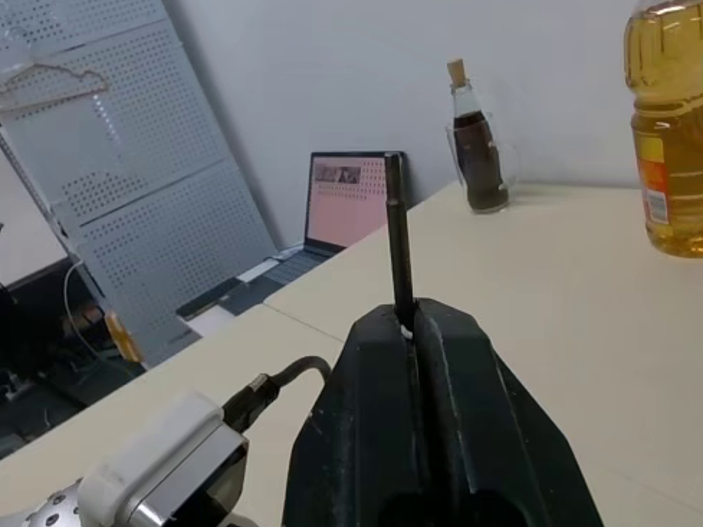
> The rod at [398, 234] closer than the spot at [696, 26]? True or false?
True.
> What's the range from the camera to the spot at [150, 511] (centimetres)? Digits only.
15
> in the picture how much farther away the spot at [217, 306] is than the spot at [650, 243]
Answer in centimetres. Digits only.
57
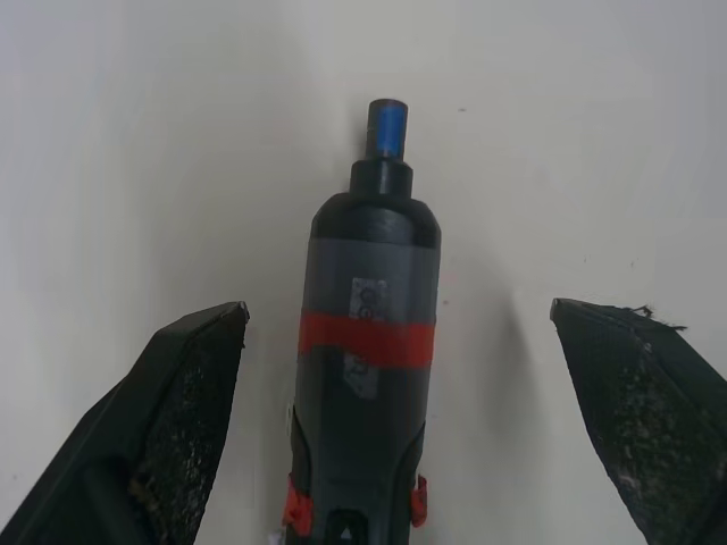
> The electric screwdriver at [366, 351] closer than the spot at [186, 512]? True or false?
False.
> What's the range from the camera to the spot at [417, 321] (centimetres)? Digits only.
10
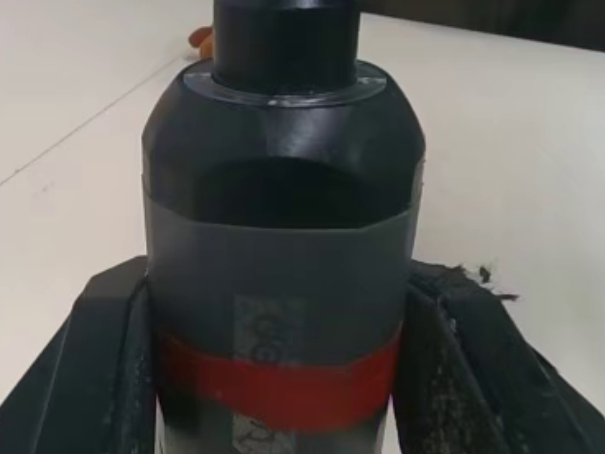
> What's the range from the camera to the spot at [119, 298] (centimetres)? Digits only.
8
